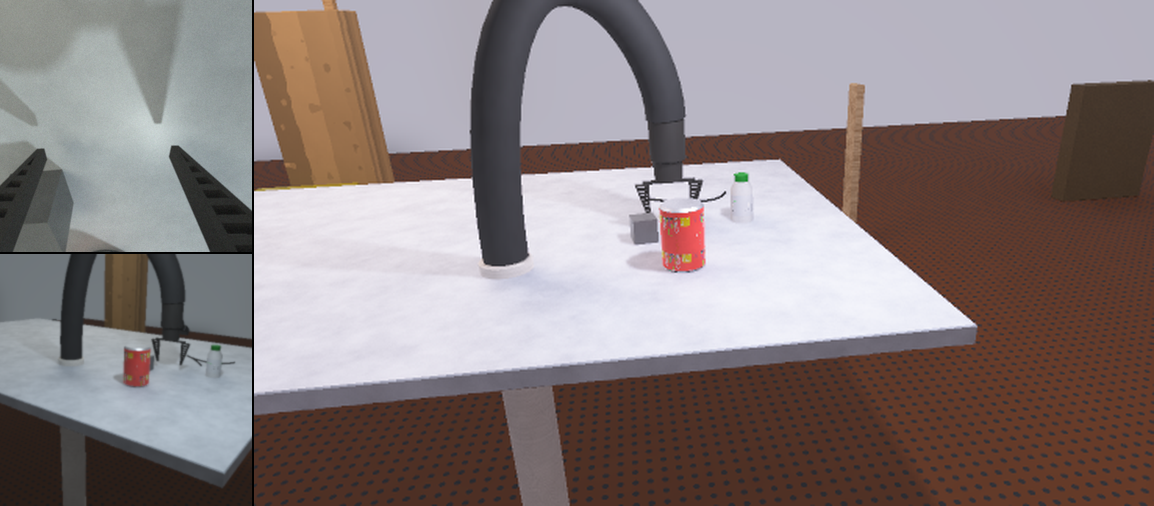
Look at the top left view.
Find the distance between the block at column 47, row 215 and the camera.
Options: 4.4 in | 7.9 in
4.4 in
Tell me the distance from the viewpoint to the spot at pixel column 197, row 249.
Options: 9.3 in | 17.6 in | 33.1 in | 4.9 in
9.3 in
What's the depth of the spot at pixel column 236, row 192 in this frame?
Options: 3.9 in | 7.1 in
7.1 in
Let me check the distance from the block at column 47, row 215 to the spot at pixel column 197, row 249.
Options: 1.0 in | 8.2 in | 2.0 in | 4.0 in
8.2 in
